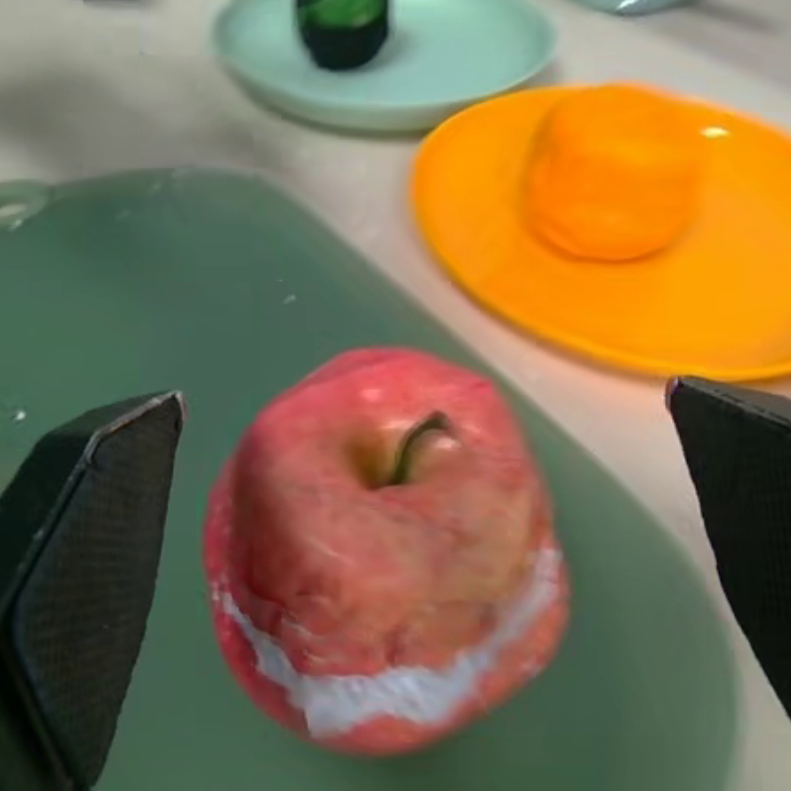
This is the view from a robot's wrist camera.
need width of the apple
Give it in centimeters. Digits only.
6.9
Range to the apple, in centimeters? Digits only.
11.5
